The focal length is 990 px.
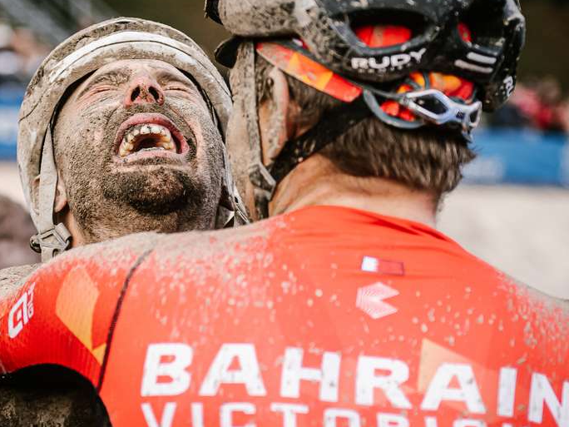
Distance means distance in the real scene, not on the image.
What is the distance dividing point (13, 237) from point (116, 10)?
2013cm

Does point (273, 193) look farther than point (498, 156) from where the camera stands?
No

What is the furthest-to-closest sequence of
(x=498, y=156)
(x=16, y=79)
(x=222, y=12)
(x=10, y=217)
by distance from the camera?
(x=498, y=156), (x=16, y=79), (x=10, y=217), (x=222, y=12)

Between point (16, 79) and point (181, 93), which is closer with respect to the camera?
point (181, 93)

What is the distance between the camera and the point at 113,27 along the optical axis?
3.39 m

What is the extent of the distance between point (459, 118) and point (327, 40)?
0.30 meters

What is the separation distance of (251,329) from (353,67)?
1.73 feet

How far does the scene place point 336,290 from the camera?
1.84 metres

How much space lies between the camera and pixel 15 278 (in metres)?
2.36

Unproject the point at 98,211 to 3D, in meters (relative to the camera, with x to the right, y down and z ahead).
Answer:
(-0.57, -0.01, 3.04)

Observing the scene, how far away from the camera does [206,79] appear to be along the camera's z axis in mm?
3441

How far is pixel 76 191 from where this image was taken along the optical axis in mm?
3104

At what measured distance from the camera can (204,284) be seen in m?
1.86

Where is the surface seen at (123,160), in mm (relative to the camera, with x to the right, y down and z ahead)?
(-490, -162, 3014)

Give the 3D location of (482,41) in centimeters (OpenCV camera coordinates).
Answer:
(39, -34, 199)

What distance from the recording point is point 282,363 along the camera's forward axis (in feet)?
5.89

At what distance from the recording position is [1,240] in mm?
5177

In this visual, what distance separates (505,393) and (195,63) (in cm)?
194

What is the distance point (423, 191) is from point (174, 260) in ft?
1.69

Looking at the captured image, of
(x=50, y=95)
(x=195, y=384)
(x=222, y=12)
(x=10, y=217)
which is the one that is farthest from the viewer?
(x=10, y=217)

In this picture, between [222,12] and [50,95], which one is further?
[50,95]

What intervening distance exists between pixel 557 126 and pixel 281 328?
63.2 ft

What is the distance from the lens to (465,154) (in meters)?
2.03
